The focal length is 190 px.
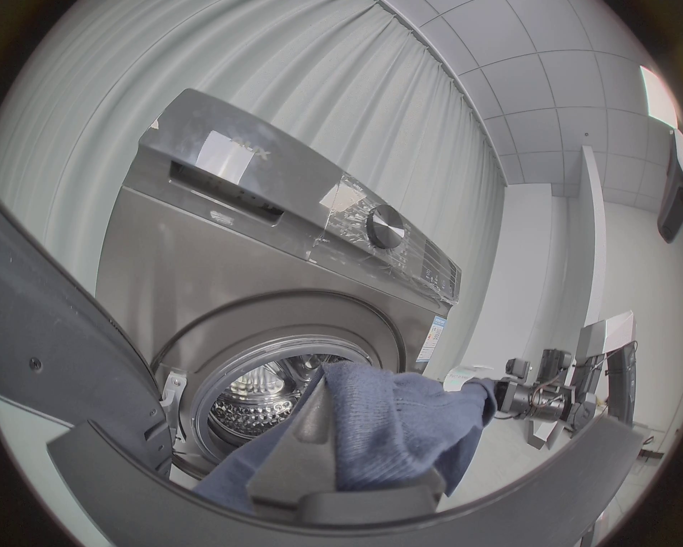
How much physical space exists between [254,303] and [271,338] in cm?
5.0

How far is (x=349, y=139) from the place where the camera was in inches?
29.92

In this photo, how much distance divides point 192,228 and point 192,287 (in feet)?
0.19

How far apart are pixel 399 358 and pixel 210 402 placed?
0.33m

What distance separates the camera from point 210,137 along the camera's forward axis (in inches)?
5.02

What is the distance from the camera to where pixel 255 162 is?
15.4cm

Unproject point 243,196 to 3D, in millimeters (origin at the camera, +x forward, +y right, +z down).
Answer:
(160, -95, -74)

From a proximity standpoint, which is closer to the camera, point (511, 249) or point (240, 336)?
point (240, 336)

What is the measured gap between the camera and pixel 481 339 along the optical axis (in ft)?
5.99

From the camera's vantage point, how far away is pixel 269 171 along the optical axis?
0.534 feet

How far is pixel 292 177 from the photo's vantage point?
17.6cm

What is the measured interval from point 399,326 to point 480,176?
211.2 centimetres

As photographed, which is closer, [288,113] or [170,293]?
[170,293]

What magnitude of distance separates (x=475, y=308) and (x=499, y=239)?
1046 mm

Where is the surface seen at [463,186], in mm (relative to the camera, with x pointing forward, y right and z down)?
(1317, 1029, -739)

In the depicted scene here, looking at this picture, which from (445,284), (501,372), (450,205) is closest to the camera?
(445,284)

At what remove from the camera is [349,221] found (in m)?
0.22

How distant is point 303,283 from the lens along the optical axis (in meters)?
0.21

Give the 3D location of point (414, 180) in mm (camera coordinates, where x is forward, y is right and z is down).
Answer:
(996, 432, -553)

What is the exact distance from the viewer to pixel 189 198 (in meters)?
0.14

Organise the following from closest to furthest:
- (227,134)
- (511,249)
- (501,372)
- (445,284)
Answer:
(227,134), (445,284), (501,372), (511,249)

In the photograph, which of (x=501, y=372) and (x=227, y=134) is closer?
(x=227, y=134)

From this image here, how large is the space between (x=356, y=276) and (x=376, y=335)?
4.89 inches
